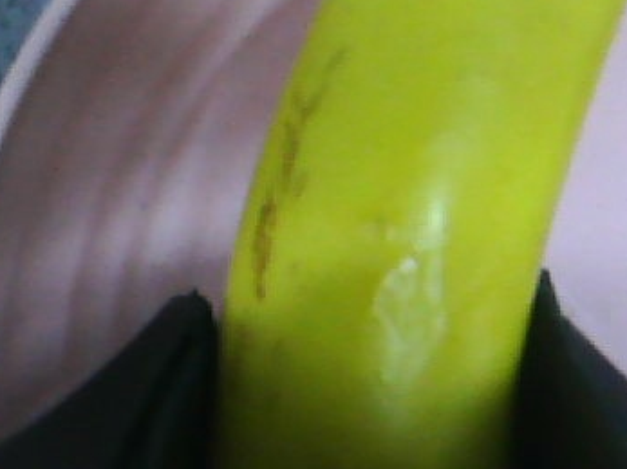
Please tell me the depth of the surface at (x=387, y=242) as seen from the camera. [cm] No need to be exact. Roughly 10 centimetres
depth of the surface at (x=42, y=231)
[cm] No need to be exact. Roughly 13 centimetres
Estimate the camera's range to the surface at (x=365, y=260). [cm] No need to be exact. Roughly 10 centimetres
From where this photo was taken, how far away is the surface at (x=532, y=211) (cm)? No need to be exact. Roughly 11 centimetres
